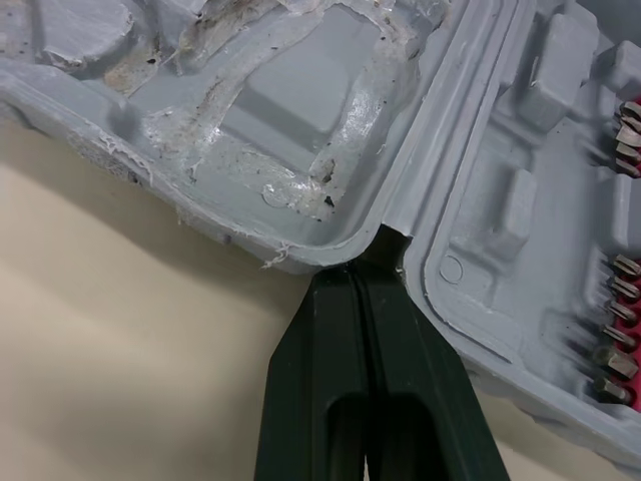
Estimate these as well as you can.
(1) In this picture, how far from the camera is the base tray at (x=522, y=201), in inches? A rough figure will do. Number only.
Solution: 4
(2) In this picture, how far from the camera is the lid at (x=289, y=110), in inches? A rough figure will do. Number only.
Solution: 4
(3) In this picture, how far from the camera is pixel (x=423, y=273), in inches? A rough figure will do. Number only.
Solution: 3
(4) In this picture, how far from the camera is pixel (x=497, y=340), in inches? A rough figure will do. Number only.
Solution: 3
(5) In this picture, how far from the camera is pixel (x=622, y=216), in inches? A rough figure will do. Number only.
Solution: 5
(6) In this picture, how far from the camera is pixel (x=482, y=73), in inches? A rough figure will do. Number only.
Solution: 5
